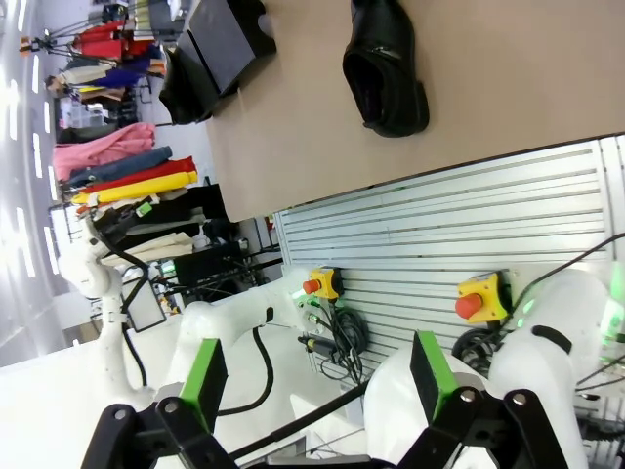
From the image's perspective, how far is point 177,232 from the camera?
6.847 ft

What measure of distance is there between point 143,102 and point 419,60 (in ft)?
21.541

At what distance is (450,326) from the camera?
71.5cm

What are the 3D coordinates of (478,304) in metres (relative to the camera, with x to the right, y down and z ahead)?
(0.281, 0.109, 0.559)

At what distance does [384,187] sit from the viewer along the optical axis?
2.546ft

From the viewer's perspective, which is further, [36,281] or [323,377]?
[36,281]

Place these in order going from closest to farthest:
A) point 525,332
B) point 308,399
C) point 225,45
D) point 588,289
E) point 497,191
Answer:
point 525,332 < point 588,289 < point 497,191 < point 225,45 < point 308,399

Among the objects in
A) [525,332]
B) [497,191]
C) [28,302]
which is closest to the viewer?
[525,332]

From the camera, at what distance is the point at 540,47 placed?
31.6 centimetres

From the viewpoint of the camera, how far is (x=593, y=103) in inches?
11.30

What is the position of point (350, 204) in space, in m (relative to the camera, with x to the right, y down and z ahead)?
(0.091, -0.091, 0.885)

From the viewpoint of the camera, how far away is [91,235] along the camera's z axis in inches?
32.09

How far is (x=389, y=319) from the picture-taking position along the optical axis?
2.867ft

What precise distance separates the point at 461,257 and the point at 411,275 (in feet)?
0.483

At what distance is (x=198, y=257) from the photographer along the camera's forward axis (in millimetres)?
3216

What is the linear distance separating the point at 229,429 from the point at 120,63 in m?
4.639

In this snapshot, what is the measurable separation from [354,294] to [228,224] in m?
2.918

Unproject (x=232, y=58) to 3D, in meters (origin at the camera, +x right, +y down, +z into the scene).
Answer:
(-0.194, -0.437, 0.759)

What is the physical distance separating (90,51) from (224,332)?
15.276 ft

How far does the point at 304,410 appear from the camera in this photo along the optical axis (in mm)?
1177

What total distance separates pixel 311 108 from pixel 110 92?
5.083m

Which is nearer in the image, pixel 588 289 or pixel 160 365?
pixel 588 289

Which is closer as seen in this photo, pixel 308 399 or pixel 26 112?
pixel 308 399
